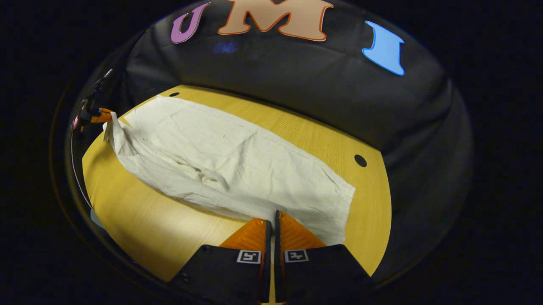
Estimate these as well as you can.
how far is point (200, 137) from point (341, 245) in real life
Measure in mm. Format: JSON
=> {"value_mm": 342}
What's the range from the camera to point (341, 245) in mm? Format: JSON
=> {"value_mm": 64}
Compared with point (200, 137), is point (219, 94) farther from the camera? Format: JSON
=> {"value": true}
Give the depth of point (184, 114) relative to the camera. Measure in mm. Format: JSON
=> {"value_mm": 351}
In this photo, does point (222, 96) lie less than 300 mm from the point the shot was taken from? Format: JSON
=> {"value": false}
